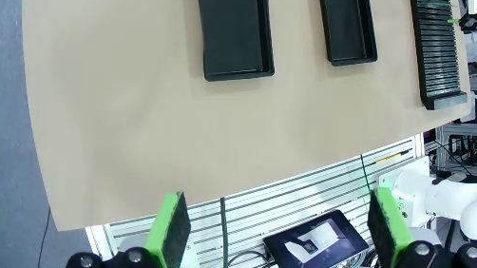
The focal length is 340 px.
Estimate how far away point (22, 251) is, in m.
1.089
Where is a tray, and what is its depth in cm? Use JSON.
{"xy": [235, 18], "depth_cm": 65.3}
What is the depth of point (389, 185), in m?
1.019
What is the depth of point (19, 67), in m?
1.119
